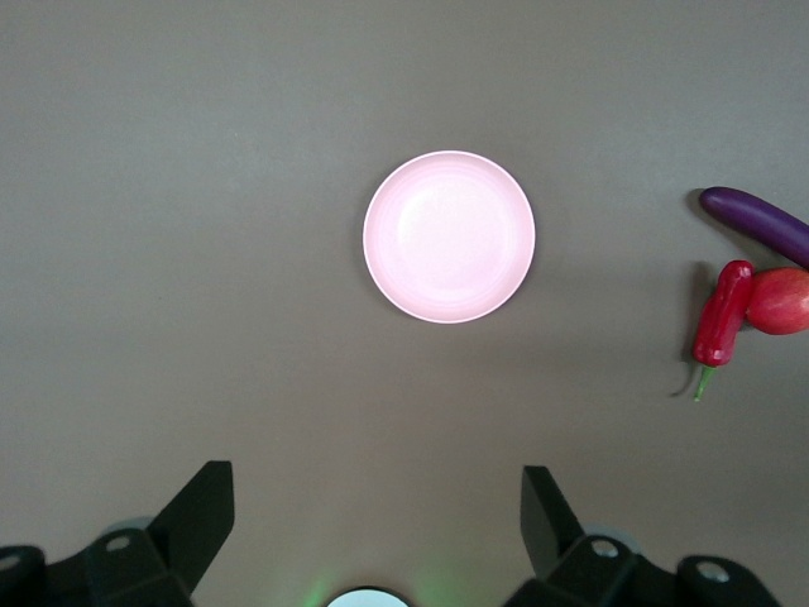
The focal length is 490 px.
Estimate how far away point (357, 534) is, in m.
0.68
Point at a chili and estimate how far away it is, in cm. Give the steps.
Position in the image: (721, 318)
Edge pixels: (695, 400), (740, 260)
Span in the image = sqrt((740 - 695)**2 + (400 - 260)**2) = 147 px
Physical span ~ 18.6 cm
Depth = focal length * physical span / span in the image = 490 * 18.6 / 147 = 62.0 cm
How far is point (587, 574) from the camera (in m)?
0.10
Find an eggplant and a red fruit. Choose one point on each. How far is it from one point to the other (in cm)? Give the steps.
Eggplant: pixel (759, 220), depth ~ 54.1 cm
Red fruit: pixel (781, 302), depth ~ 54.0 cm
Gap in the image plane ~ 9.5 cm
Depth gap = 54.1 - 54.0 = 0.1 cm
Total distance = sqrt(gap in the image plane**2 + depth gap**2) = sqrt(9.5**2 + 0.1**2) = 9.5 cm
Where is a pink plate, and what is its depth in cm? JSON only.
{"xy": [449, 237], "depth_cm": 58.5}
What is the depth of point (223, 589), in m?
0.70
